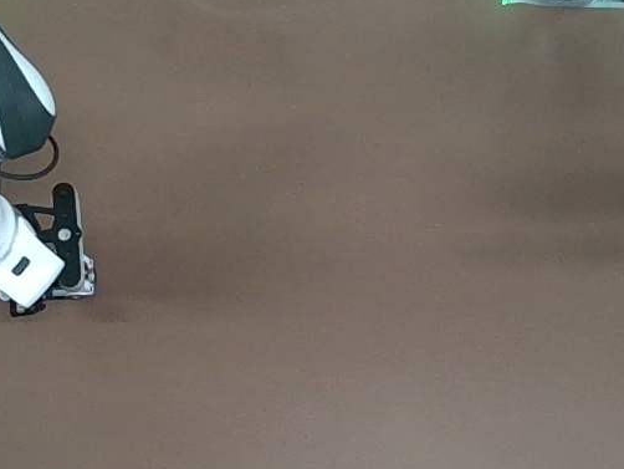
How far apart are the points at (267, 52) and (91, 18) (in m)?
0.276
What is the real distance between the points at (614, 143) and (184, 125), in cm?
62.1
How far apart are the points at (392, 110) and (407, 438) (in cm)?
47.5
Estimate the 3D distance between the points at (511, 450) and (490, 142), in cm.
43.6
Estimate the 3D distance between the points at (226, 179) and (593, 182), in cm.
52.0
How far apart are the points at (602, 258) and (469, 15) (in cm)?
41.8
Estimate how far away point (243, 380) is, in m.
1.059
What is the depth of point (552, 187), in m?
1.144
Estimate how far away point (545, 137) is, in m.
1.168
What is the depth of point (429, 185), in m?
1.147
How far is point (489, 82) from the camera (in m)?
1.196
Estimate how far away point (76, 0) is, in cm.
124.8
